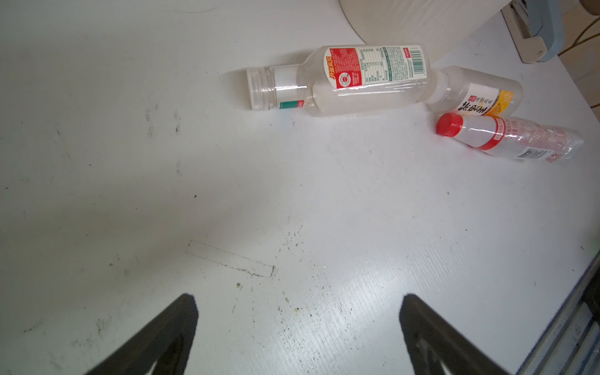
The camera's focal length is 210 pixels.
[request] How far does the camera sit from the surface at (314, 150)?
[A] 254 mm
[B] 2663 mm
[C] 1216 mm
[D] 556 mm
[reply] A
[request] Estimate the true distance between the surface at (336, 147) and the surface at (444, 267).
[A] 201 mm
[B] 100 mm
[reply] A
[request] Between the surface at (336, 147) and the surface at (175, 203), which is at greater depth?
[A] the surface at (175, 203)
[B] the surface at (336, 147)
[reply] B
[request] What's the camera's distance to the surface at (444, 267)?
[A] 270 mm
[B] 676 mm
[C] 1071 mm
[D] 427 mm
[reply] A
